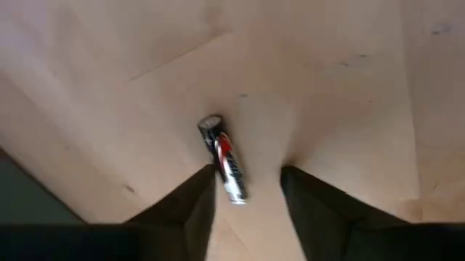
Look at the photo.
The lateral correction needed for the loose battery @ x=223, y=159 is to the left.
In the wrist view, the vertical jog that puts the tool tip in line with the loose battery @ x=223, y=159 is 1.9 centimeters up.
